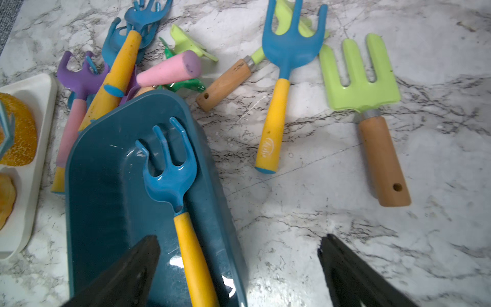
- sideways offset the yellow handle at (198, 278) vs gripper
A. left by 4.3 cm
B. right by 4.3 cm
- A
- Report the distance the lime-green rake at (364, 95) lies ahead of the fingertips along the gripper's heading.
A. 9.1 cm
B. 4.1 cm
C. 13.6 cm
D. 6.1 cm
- C
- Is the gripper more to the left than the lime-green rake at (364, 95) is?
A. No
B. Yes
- B
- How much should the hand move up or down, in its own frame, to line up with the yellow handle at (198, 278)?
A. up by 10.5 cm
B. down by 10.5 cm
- B
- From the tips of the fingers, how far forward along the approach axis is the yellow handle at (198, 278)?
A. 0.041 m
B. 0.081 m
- A
